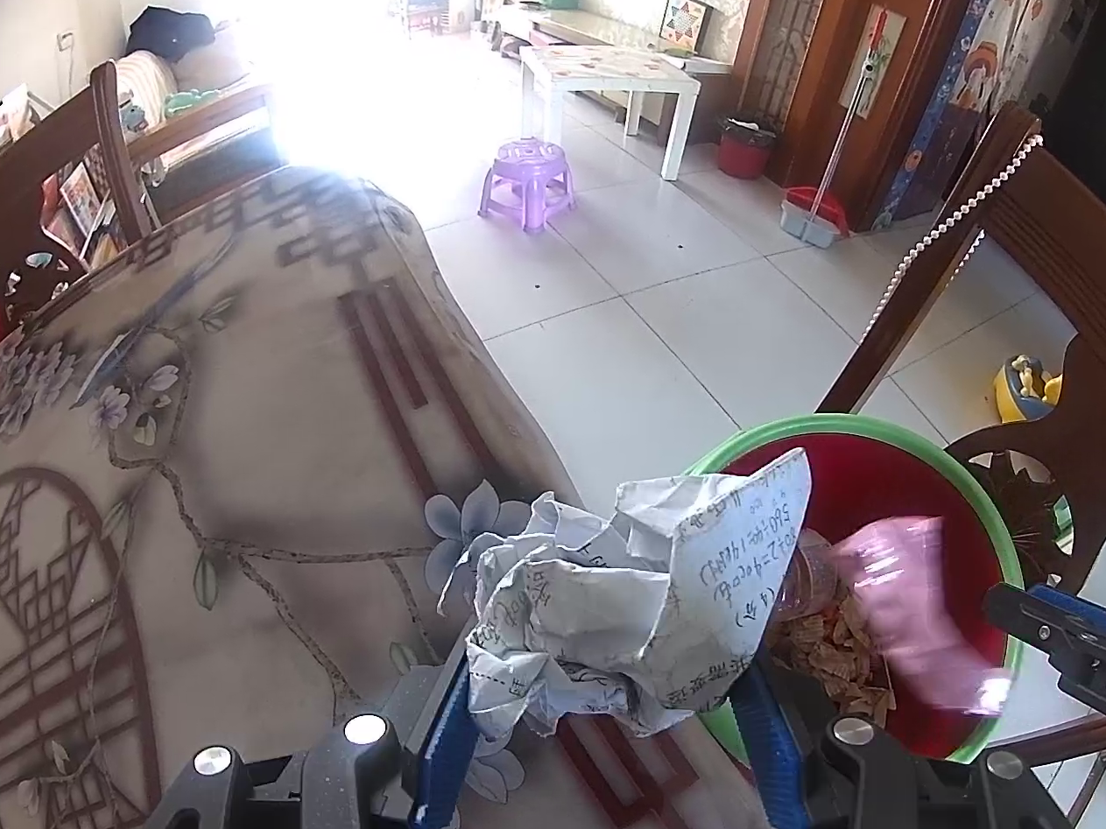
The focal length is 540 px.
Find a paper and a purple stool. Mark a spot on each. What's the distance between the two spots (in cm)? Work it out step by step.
Paper: at (637, 618), depth ~ 8.9 cm
Purple stool: at (534, 168), depth ~ 143.2 cm
Difference across the image ~ 105.8 cm
Depth difference = 143.2 - 8.9 = 134.3 cm
Distance = sqrt(difference across the image**2 + depth difference**2) = sqrt(105.8**2 + 134.3**2) = 171.0 cm
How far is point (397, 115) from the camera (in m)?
2.051
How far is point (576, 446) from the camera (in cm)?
116.9
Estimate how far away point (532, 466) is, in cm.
27.0
